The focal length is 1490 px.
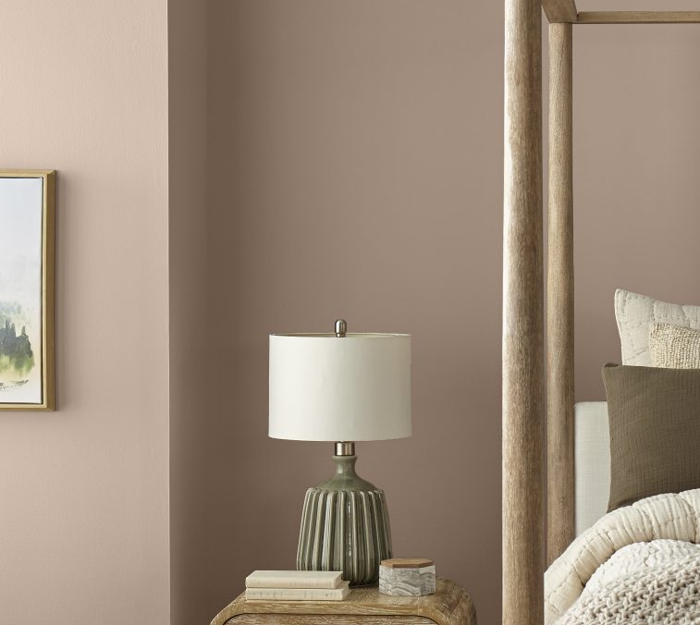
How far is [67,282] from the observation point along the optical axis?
151 inches

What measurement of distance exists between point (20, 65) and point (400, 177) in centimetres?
105

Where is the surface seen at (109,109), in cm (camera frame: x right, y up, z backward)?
(-60, 51, -381)

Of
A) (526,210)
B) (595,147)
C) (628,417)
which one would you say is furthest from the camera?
(595,147)

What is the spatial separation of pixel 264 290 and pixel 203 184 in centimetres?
34

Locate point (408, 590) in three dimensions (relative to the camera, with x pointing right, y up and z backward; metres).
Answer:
(0.14, -0.67, -3.56)

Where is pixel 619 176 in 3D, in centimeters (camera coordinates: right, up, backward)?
(75, 38, -413)

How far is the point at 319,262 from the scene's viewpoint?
4202 millimetres

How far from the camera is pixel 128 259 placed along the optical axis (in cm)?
381

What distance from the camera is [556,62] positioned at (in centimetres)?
380

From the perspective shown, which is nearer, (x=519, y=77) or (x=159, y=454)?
(x=519, y=77)

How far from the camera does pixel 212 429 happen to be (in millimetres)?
4189

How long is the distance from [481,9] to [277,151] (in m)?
0.69

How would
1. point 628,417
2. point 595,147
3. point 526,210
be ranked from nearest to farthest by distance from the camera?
point 526,210 → point 628,417 → point 595,147

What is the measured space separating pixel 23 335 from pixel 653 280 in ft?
5.57

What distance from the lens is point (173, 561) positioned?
3.81 metres

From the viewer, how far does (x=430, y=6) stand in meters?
4.18

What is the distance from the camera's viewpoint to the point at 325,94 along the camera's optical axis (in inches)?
166

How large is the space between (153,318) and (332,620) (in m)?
0.90

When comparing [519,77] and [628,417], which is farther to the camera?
[628,417]

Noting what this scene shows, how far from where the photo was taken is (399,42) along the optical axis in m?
4.19

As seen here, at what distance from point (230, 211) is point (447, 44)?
0.76 m

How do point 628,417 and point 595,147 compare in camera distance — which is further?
point 595,147
